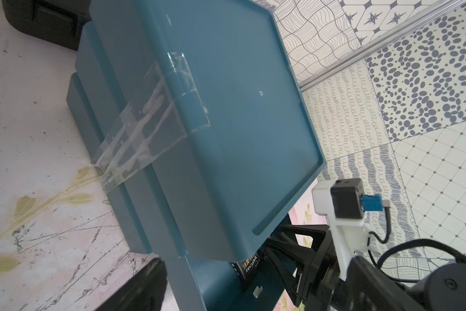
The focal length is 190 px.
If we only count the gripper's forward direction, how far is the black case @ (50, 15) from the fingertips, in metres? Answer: I'd say 0.202 m.
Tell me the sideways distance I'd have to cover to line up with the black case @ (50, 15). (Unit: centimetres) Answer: Roughly 23.6 cm to the left.
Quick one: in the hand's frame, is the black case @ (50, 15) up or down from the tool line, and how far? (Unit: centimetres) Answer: Shift 12.5 cm up.
